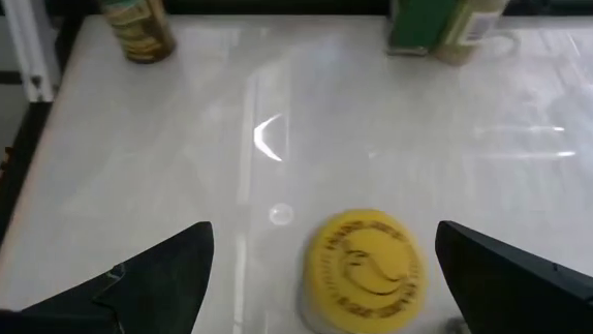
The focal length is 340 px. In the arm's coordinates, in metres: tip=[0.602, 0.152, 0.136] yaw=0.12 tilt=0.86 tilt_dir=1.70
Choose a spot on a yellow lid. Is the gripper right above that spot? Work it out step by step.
Yellow lid: pixel (366, 276)
Spot straight below the gripper: (328, 262)
Offset right in the image: about 0.014 m
Offset up in the image: about -0.006 m
Image right, in the arm's axes = (cos(yaw), sin(yaw)) = (cos(0.12), sin(0.12)) = (0.993, 0.120)
Image up, in the arm's axes = (-sin(yaw), cos(yaw)) = (-0.120, 0.993)
Move = offset right * image right + offset up * image up = 0.014 * (0.993, 0.120) + (-0.006) * (-0.120, 0.993) = (0.015, -0.004) m
Target = tip + move = (0.602, 0.152) + (0.015, -0.004) = (0.617, 0.148) m
Distance to move = sqrt(0.015^2 + (-0.004)^2) = 0.016 m
Lined up (within 0.02 m)? 0.016 < 0.02, so yes
